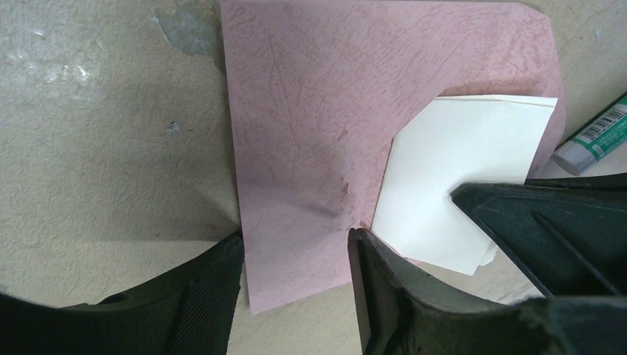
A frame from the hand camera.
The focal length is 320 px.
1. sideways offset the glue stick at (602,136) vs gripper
Right: 17.1 cm
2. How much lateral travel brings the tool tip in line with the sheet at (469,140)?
Right: 8.0 cm
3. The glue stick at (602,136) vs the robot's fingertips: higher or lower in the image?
Higher
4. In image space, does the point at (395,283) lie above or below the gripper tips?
Below
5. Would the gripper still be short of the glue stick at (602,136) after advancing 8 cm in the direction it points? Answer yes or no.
No
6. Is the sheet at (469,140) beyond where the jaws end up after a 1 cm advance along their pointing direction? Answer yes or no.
Yes
